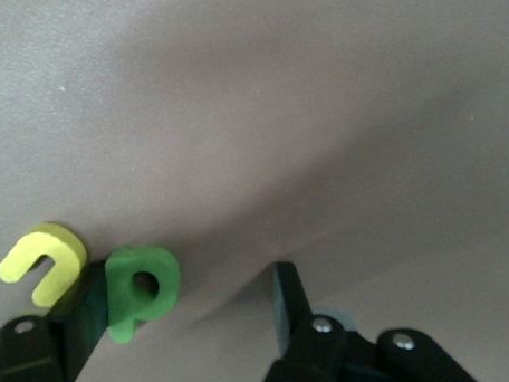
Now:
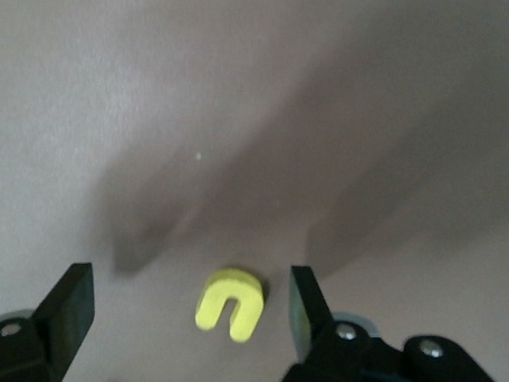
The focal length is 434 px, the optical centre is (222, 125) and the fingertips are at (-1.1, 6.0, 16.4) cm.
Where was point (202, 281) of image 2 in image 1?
[21, 230]
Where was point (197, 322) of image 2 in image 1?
out of view
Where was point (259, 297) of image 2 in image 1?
[75, 263]
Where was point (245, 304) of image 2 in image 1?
[59, 265]
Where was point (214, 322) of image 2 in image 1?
[19, 277]
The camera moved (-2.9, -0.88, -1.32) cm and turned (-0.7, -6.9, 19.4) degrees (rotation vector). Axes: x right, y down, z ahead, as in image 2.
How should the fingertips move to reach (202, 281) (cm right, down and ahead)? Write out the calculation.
In image 1: (21, 230)
Lens distortion: small
Corrected for the turn = (21, 230) rotated by (0.7, 6.9, -19.4) degrees = (124, 270)
Shift in x = 124 - 202 = -78 px
Pixels from centre = 124 - 222 = -98 px
Depth = (focal length · move right - pixels from centre · move ahead) / shift = (434 · (-2.9) - (-98) · (-1.32)) / (-78) = (-1258.6 - 129.36) / (-78) = -1387.96 / (-78) = 17.8 cm
Right of the camera = (x - centre x) · depth / focal length = (202 - 222) · 17.8 / 434 = -0.8 cm
Down from the camera = (y - centre y) · depth / focal length = (281 - 125) · 17.8 / 434 = 6.4 cm
From the fingertips = (right, down, depth) - fingertips = (-0.8, 6.4, 17.8) - (-1.1, 6.0, 16.4) = (0.3, 0.4, 1.4) cm
Is that point where the fingertips would close? maybe
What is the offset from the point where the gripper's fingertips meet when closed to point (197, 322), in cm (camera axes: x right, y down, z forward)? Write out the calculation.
In image 1: out of view, so can't triangulate
Depth by eye ≈ 16.8 cm
Right of the camera = (x - centre x) · depth / focal length = (197 - 222) · 16.8 / 434 = -1.0 cm
Down from the camera = (y - centre y) · depth / focal length = (322 - 125) · 16.8 / 434 = 7.6 cm
From the fingertips = (right, down, depth) - fingertips = (-1.0, 7.6, 16.8) - (-1.1, 6.0, 16.4) = (0.1, 1.6, 0.4) cm
Is that point where the fingertips would close? maybe
